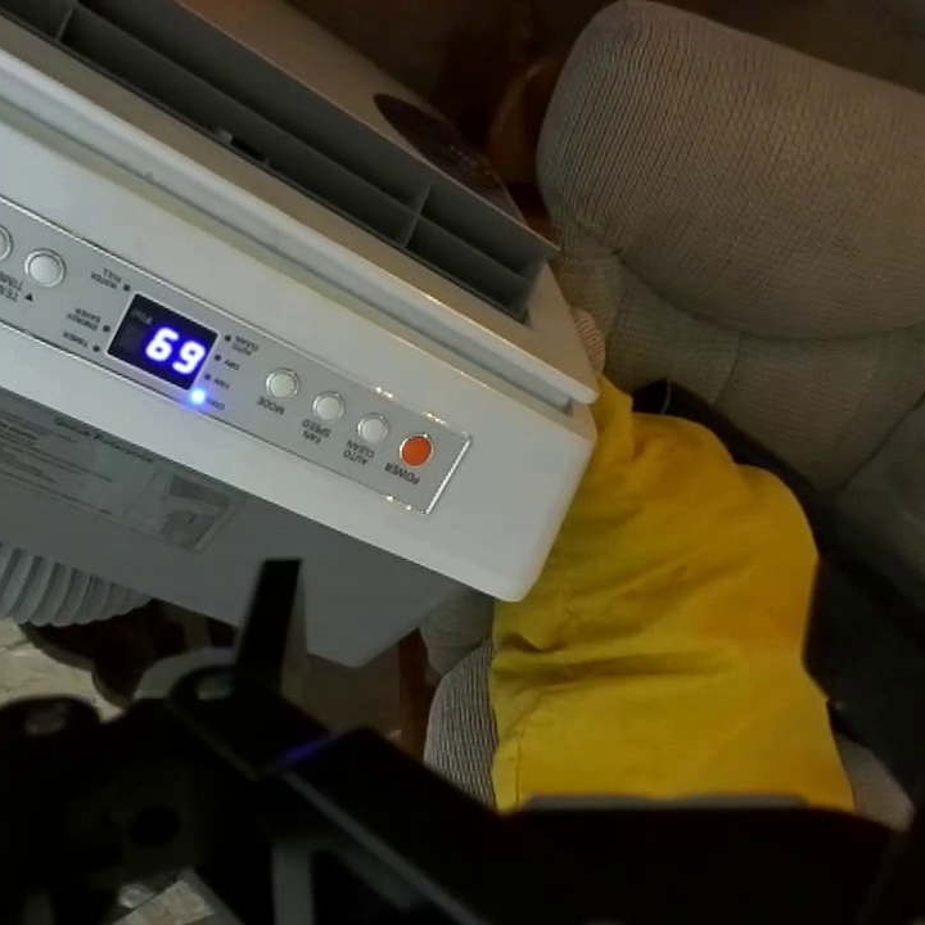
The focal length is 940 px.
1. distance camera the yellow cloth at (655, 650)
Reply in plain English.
About 63.2 centimetres from the camera.
